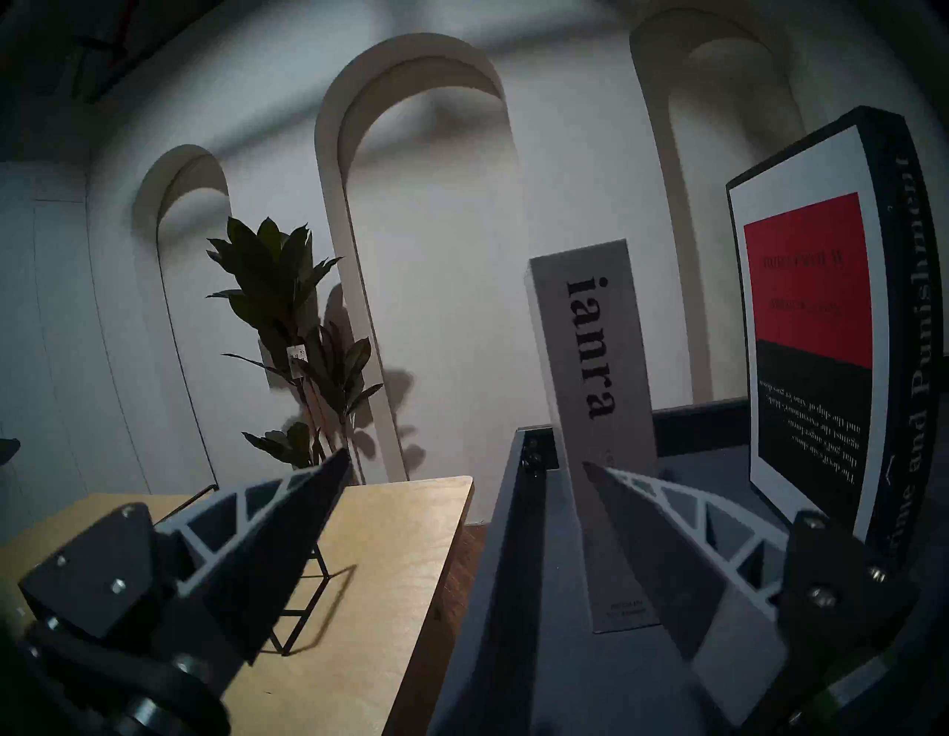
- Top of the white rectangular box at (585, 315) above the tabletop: 28.6 centimetres
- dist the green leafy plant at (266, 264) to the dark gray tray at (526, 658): 138.4 centimetres
